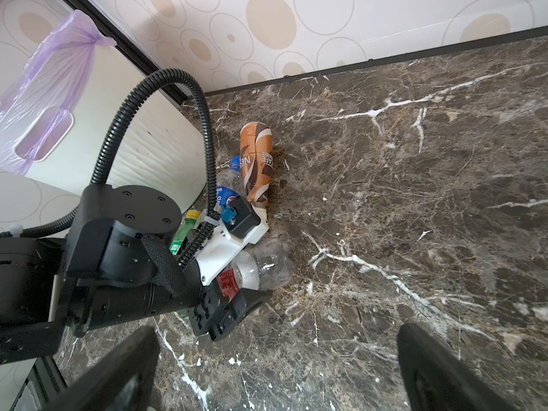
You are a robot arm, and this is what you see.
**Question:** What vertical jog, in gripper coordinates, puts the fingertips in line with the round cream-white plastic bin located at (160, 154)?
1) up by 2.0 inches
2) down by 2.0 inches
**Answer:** 2

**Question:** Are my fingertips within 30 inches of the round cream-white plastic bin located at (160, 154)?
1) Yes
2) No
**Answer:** 1

